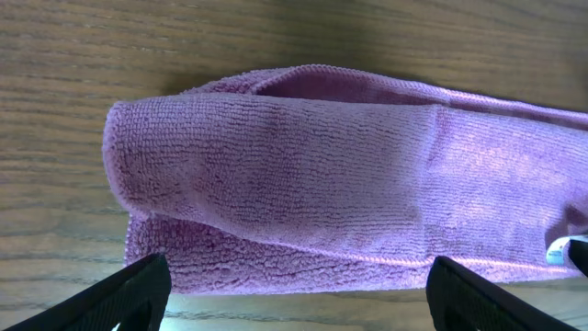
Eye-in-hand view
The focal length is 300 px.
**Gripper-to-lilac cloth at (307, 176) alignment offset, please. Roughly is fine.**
Right by 1 cm, up by 1 cm.

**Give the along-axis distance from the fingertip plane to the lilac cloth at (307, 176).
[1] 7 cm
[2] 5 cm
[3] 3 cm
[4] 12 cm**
2

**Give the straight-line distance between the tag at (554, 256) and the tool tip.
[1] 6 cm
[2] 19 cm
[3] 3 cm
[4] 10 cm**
2

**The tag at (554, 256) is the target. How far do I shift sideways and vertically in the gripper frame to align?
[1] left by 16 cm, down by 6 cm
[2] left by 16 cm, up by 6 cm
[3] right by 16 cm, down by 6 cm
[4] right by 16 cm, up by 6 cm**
3

